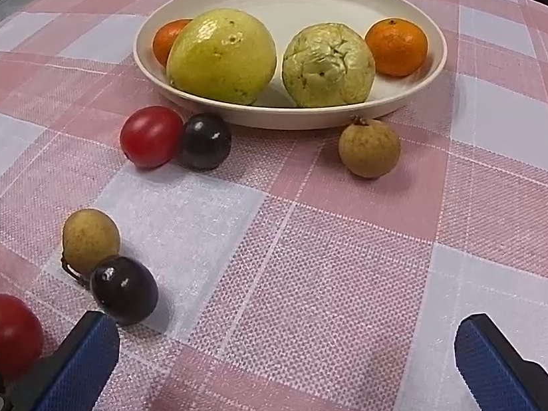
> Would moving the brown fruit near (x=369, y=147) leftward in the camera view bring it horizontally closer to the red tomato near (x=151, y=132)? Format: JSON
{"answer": "yes"}
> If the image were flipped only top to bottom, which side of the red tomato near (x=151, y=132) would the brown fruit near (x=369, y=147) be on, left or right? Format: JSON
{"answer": "right"}
